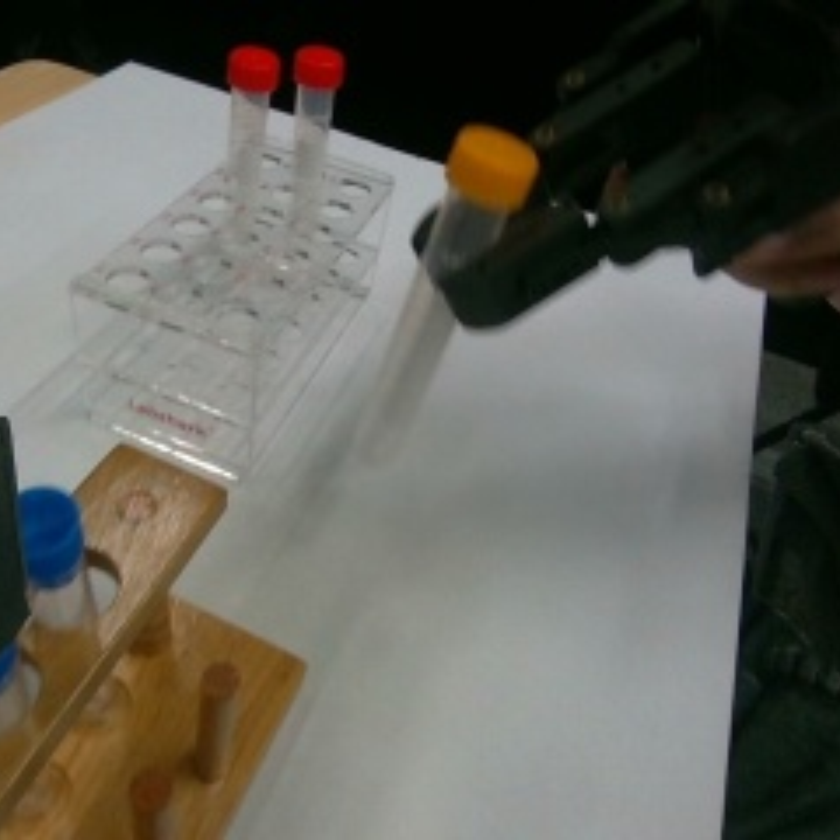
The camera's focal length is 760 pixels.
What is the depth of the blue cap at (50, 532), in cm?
15.5
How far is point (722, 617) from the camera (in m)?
0.302
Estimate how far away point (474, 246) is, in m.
0.194
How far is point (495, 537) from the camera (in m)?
0.317
